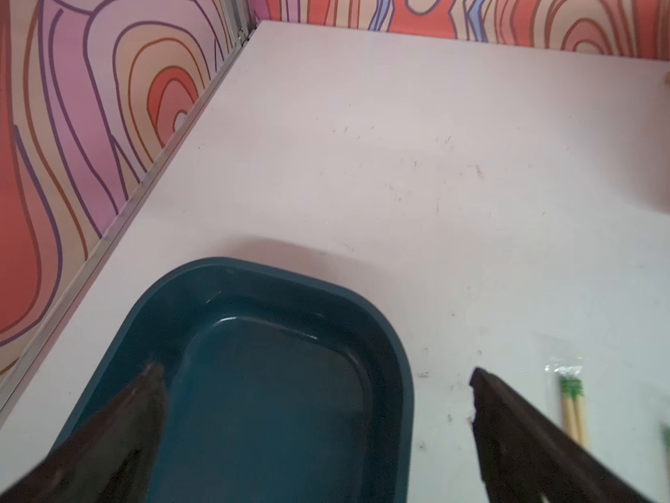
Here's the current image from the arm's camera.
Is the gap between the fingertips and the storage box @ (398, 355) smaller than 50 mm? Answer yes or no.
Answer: no
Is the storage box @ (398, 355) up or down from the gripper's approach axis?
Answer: down
